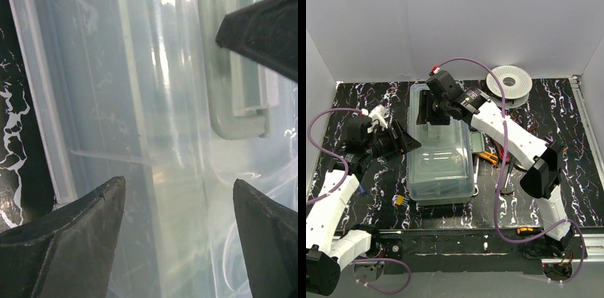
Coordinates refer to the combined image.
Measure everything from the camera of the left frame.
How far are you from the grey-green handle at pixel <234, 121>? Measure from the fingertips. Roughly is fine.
0.05m in a straight line.

